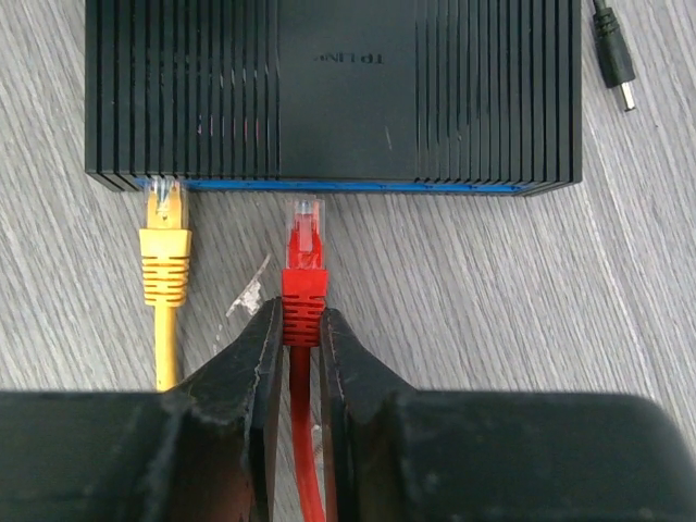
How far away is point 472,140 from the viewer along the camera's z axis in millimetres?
136

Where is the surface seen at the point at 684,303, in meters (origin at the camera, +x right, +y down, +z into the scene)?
(0.123, 0.016, 0.181)

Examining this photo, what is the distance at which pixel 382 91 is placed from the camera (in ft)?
0.43

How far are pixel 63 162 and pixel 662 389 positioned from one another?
220 millimetres

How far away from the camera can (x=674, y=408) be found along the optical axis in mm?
180

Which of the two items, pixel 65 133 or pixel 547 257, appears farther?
pixel 547 257

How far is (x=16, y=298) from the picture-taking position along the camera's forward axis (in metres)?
0.14

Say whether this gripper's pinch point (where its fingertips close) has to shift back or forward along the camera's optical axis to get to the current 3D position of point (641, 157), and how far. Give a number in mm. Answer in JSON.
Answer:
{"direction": "forward", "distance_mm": 29}

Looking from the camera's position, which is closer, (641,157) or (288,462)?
(288,462)

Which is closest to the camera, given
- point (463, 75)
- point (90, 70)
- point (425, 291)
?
point (90, 70)

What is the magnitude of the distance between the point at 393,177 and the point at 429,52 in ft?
0.12

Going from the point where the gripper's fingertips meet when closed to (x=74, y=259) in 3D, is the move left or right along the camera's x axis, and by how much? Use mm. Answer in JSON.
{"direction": "left", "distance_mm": 70}

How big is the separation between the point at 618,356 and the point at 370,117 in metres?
0.12

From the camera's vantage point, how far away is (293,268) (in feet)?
0.44

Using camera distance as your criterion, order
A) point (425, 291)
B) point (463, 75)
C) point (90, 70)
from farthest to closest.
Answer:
point (425, 291) → point (463, 75) → point (90, 70)

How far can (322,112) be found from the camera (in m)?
0.13

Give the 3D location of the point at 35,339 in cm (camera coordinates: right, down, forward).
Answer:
(-9.6, 2.4, 13.7)

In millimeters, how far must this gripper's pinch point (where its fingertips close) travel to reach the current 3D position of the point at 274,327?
31

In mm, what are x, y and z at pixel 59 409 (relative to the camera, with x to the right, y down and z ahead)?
(-21, 11, 32)

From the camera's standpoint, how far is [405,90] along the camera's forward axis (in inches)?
5.21

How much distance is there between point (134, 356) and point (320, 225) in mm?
72

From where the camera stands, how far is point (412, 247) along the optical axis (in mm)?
160

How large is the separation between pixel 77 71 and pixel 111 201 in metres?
0.04

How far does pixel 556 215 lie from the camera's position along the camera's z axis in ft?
0.56

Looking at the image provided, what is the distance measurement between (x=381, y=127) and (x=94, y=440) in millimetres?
115

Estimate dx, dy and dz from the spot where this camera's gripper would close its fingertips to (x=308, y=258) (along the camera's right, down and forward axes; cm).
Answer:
(0.3, -1.8, -1.3)

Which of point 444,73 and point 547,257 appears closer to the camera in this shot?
point 444,73
